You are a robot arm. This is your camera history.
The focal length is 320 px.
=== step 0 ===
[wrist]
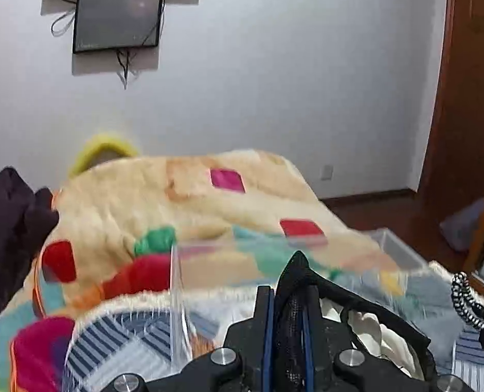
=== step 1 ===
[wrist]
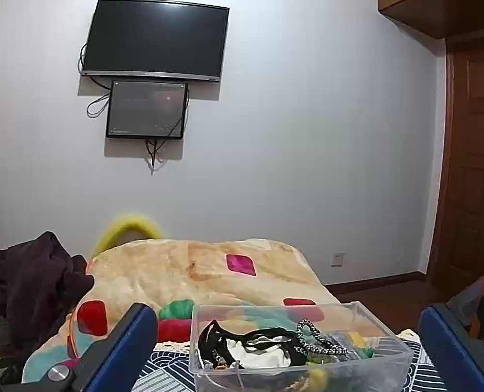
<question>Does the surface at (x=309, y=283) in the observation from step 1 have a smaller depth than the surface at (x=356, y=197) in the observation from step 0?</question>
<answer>yes</answer>
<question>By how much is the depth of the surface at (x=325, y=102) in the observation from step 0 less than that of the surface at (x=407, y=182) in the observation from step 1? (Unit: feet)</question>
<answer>1.1 ft</answer>
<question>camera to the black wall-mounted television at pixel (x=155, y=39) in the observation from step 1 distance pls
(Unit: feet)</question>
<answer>4.7 ft</answer>
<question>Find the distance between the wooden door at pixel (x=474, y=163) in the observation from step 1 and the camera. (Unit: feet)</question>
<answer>5.8 ft</answer>
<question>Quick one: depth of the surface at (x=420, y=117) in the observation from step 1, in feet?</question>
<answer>6.8 ft</answer>
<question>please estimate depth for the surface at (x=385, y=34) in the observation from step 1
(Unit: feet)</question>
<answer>6.2 ft</answer>
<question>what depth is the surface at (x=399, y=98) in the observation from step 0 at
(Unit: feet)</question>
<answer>6.3 ft</answer>
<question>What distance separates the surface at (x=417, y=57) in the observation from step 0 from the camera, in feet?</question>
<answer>6.1 ft</answer>
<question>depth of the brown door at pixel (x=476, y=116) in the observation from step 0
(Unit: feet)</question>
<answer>5.2 ft</answer>
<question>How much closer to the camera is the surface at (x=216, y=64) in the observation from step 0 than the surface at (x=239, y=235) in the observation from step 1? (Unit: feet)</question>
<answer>1.1 ft</answer>
